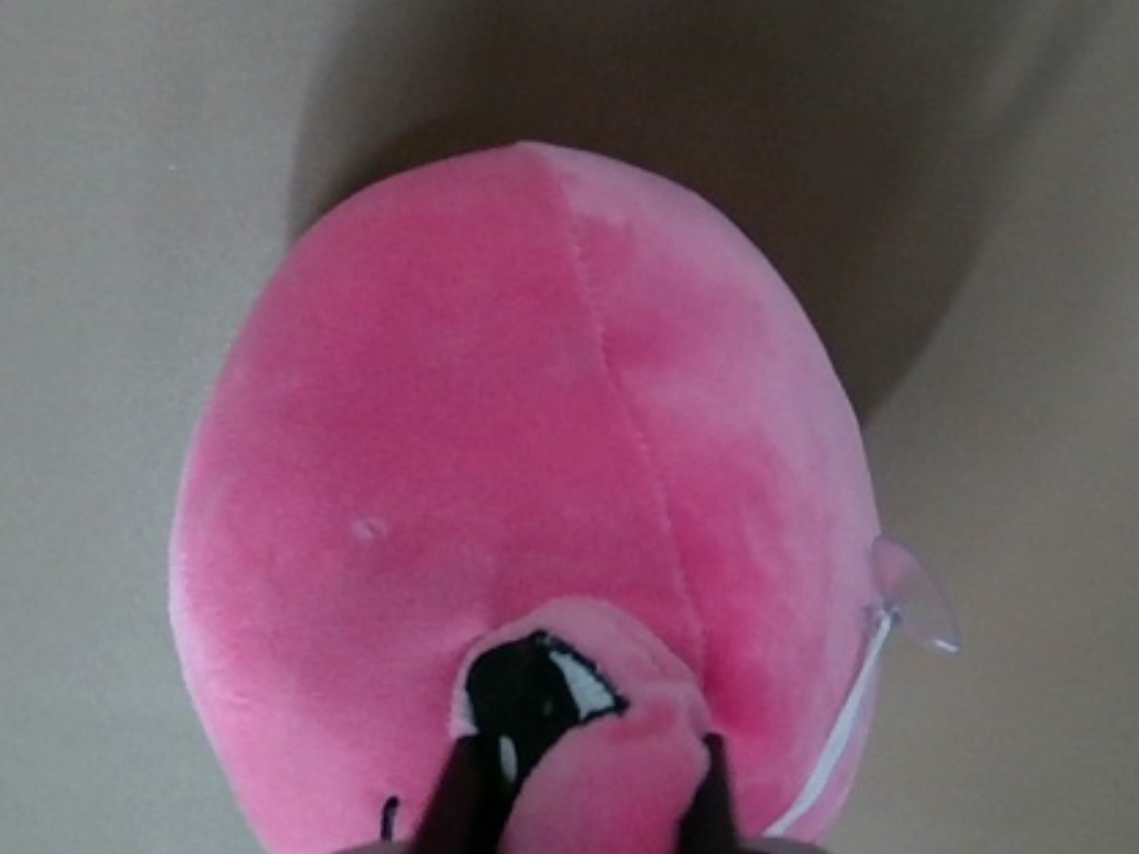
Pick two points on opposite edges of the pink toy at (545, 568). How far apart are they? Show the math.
True size: about 13.8 cm
Opposite edges: (268, 851), (799, 312)
Apparent size = sqrt((799 - 268)^2 + (851 - 312)^2) = 757 px
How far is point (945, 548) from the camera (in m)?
0.332
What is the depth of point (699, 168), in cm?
24.1
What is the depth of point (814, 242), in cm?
25.7
